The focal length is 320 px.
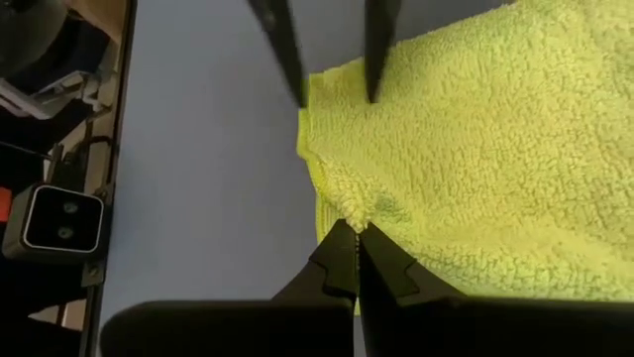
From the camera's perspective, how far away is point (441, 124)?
154 millimetres

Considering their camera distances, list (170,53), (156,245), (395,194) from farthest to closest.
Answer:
(170,53) → (156,245) → (395,194)

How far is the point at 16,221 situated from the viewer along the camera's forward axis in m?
0.201

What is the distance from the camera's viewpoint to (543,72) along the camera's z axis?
0.142m

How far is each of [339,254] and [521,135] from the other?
0.109m

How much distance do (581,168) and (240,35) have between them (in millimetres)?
242

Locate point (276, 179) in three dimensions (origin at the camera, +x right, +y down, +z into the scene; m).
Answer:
(-0.024, 0.000, 0.189)

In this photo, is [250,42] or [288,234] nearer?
[288,234]

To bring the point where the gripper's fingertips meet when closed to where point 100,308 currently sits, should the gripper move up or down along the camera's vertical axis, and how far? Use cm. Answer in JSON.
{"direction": "down", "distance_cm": 6.9}

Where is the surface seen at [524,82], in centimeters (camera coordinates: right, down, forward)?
(9.4, -4.4, 14.4)

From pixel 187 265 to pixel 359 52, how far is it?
0.550 feet

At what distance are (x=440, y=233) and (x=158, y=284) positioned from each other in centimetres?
17.1

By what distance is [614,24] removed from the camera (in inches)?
5.22

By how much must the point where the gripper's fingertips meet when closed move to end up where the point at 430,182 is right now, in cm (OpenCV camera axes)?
(4.1, -1.7, 3.6)

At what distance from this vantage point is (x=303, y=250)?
6.50 inches

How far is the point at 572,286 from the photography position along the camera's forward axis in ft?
0.356

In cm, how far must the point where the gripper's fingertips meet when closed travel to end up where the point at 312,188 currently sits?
7.0

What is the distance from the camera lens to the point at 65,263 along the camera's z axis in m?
0.217

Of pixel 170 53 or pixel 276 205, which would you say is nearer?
pixel 276 205

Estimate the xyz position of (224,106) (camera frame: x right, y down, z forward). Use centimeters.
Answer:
(-6.9, -5.4, 23.6)

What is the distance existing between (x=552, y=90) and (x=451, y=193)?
0.204 ft

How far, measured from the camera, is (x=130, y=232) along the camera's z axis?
23.2 cm

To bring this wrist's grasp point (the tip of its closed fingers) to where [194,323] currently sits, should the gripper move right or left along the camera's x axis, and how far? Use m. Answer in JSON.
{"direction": "left", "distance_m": 0.024}

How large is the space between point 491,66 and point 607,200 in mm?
76

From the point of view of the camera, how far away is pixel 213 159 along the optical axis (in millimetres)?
221

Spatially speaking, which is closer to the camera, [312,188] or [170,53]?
[312,188]

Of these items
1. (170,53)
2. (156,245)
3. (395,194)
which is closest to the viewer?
(395,194)
